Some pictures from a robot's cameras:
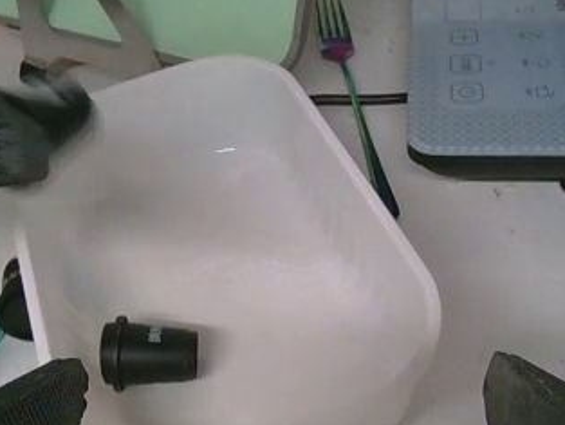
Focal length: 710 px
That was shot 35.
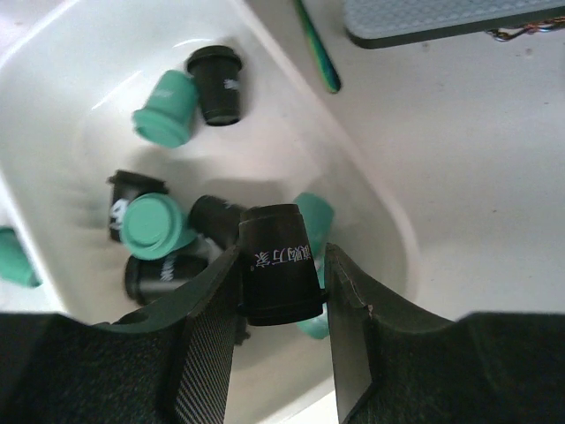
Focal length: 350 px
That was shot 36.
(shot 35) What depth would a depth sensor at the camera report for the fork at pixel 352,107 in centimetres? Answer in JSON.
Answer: {"result_cm": 47.4}
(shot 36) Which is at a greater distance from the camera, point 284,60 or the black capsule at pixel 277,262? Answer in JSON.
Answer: {"result": "point 284,60"}
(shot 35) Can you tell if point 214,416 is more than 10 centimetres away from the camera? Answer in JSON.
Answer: {"result": true}
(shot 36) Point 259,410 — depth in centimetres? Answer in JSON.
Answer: {"result_cm": 20.0}
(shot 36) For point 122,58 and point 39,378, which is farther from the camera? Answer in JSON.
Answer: {"result": "point 122,58"}
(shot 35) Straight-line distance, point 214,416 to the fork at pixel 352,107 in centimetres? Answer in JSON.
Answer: {"result_cm": 23.3}
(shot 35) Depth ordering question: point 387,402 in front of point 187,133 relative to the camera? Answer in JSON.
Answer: {"result": true}
